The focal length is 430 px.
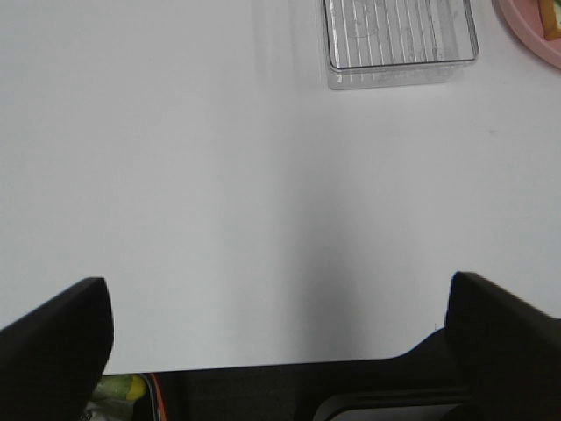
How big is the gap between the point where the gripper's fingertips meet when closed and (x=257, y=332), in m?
0.27

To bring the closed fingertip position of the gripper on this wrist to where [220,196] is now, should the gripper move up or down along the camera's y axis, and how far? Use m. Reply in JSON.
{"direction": "up", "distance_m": 0.026}

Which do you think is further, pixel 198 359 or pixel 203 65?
pixel 203 65

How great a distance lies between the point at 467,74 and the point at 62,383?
44.1 cm

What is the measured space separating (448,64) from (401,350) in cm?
25.3

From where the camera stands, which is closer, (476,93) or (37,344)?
(37,344)

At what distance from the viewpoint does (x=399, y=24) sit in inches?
17.50

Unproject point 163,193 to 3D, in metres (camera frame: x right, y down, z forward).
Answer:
(-0.106, 0.002, 0.400)

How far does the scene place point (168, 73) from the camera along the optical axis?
42.9cm

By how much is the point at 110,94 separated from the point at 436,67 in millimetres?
309

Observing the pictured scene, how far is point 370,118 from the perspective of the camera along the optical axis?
1.379 feet

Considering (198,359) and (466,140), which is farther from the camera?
(466,140)

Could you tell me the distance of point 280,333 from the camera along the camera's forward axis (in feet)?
1.21

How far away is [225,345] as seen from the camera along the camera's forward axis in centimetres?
36.7

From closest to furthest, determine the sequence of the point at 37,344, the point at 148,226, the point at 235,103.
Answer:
the point at 37,344 < the point at 148,226 < the point at 235,103

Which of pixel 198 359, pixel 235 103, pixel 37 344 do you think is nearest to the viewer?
pixel 37 344

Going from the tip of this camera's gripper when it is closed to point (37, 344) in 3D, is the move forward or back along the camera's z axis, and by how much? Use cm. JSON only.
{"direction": "back", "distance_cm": 3.5}

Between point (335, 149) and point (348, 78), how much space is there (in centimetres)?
7.1

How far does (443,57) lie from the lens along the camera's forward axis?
437 mm

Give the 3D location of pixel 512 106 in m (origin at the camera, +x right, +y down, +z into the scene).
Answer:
(0.227, -0.082, 0.426)

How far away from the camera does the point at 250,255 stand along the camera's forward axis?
0.39 meters

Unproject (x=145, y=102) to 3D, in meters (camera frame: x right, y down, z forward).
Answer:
(-0.130, -0.086, 0.421)

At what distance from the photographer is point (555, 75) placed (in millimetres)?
434

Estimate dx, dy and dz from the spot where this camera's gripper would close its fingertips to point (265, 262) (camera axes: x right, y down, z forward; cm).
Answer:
(-1.2, 3.2, 26.4)

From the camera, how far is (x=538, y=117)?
423 millimetres

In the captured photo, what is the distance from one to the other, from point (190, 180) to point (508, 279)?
0.30 metres

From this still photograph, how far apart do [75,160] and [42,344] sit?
0.35 metres
